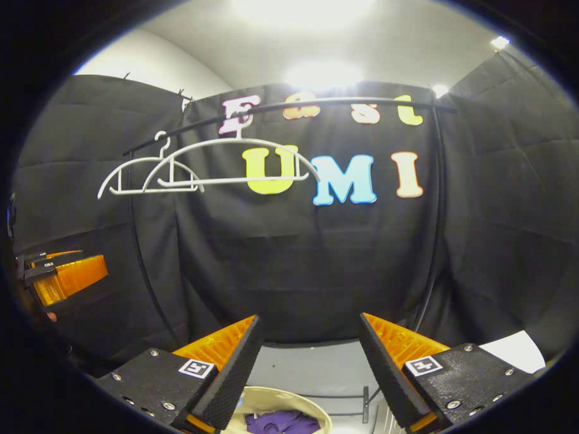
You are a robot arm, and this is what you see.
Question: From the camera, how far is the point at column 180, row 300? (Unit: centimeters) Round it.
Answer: Close to 107 cm.

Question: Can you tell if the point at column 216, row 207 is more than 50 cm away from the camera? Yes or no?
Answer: yes

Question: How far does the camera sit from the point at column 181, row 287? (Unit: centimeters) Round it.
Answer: About 111 cm from the camera.

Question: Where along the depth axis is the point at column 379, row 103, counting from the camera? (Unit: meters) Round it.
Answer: 0.33 m, roughly.

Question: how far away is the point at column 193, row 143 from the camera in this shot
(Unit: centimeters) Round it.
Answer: The depth is 122 cm.

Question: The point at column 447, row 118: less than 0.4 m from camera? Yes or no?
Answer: no

